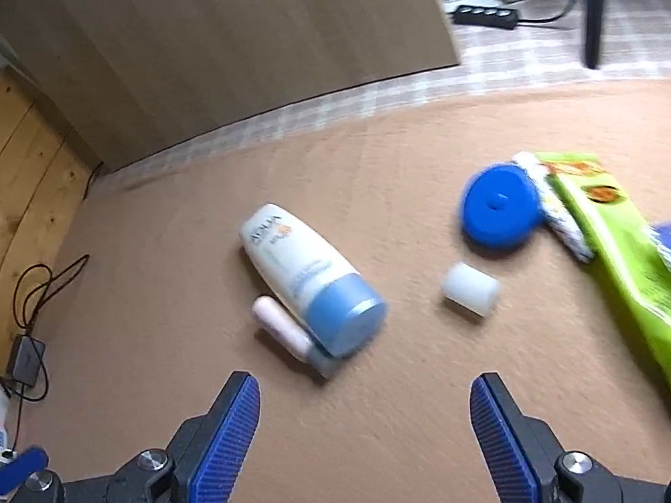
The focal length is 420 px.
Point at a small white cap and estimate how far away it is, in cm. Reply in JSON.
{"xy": [467, 287], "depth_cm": 21.3}
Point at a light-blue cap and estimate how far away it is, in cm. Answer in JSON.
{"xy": [347, 311], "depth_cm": 22.0}
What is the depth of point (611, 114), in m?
0.228
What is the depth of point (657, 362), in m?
0.160
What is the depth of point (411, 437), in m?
0.202
